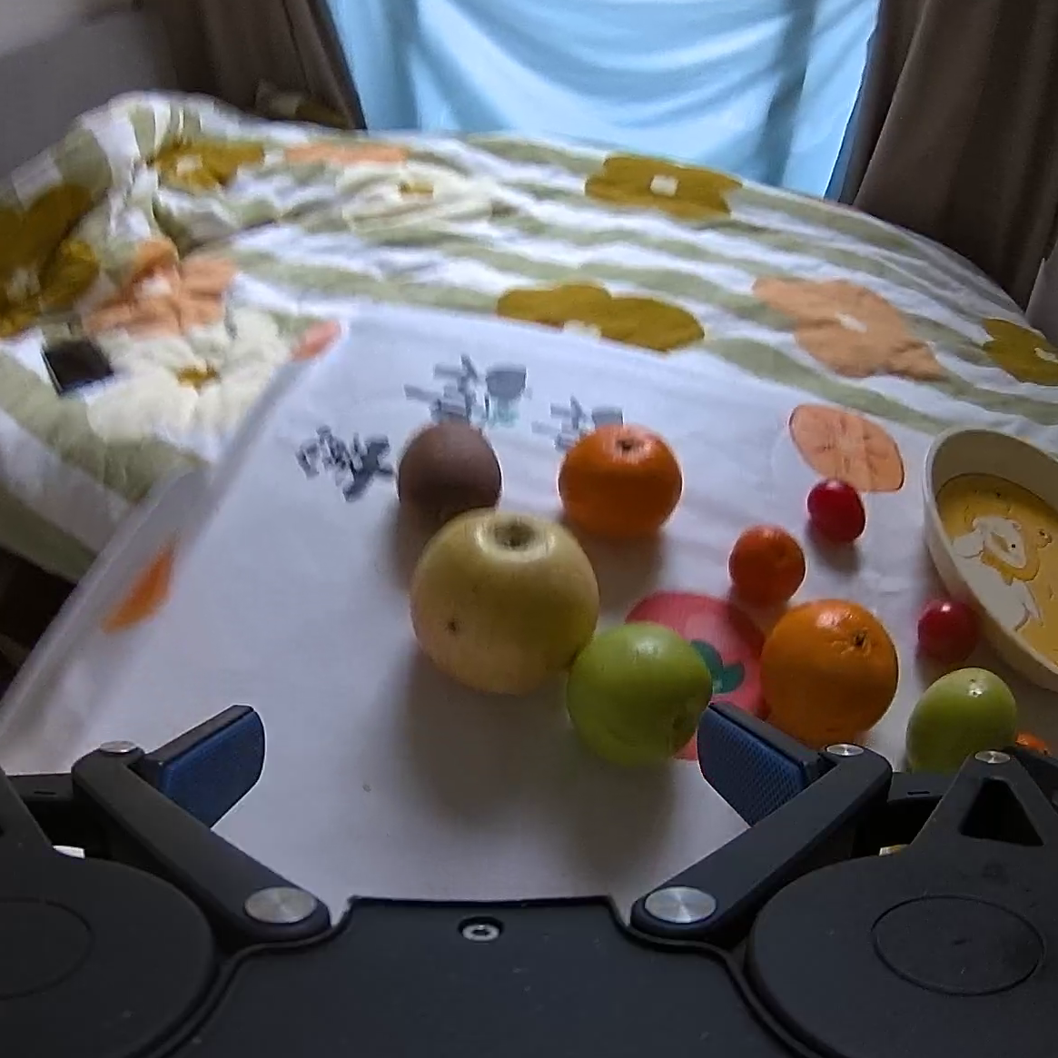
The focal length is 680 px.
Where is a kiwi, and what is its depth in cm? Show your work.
Position in the image: (449, 470)
Endpoints: (397, 486), (496, 455)
Span in the image = √((496 - 397)² + (486 - 455)²) = 104 px
Physical span ≈ 4.9 cm
Distance from the camera = focal length · physical span / span in the image = 680 · 4.9 / 104 = 32.0 cm
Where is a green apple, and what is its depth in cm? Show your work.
Position in the image: (640, 687)
Endpoints: (596, 753), (676, 634)
Span in the image = √((676 - 596)² + (753 - 634)²) = 143 px
Physical span ≈ 5.2 cm
Distance from the camera = focal length · physical span / span in the image = 680 · 5.2 / 143 = 24.7 cm
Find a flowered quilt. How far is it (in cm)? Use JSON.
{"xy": [212, 244], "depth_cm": 93.7}
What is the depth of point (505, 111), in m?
1.388
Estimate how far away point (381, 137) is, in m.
1.165
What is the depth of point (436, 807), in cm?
24.3
